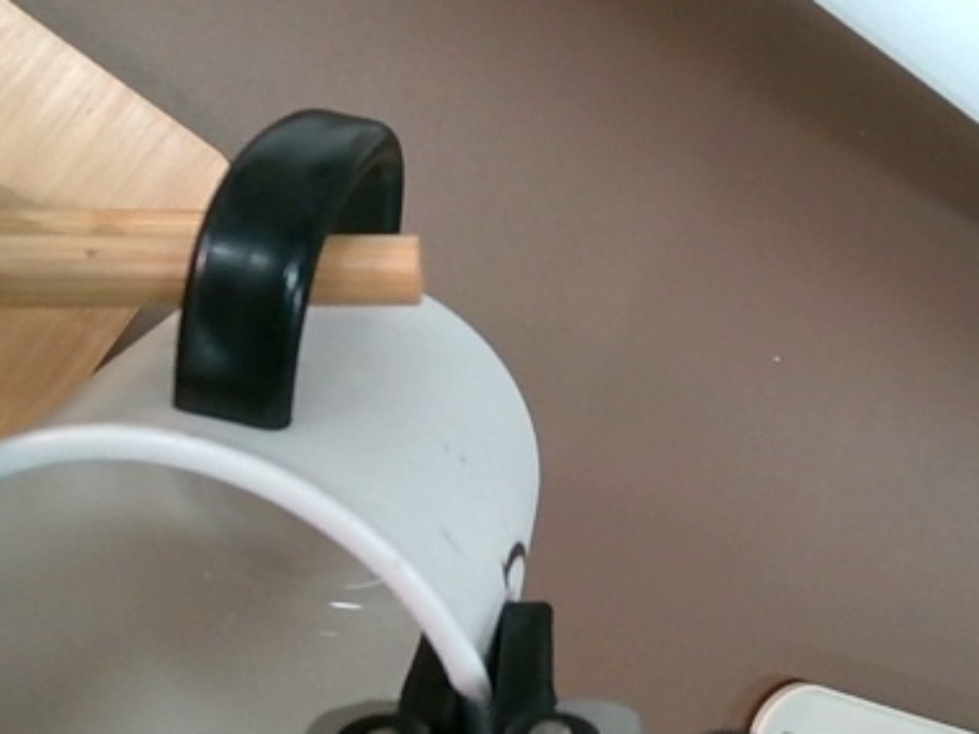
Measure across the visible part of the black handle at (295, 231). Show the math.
Real span ≈ 4.9 cm
Opposite edges: (193, 410), (359, 119)
Span in pixels = sqrt((359 - 193)^2 + (410 - 119)^2) = 335 px
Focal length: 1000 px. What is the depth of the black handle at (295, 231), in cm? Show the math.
Depth = focal length * real span / span in pixels = 1000 * 4.9 / 335 = 14.6 cm
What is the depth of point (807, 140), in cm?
57.7
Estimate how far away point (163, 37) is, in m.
0.42
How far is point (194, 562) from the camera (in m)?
0.20
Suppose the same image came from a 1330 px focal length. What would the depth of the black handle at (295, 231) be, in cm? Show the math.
Depth = focal length * real span / span in pixels = 1330 * 4.9 / 335 = 19.5 cm
